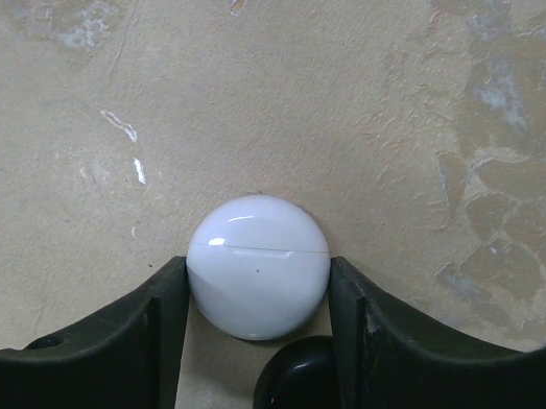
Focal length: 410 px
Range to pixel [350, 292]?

I'd say 10.6 cm.

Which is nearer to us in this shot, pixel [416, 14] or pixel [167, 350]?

Pixel [167, 350] is closer to the camera.

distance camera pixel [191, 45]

About 15.6 cm from the camera.

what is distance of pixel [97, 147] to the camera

About 15.4 cm.

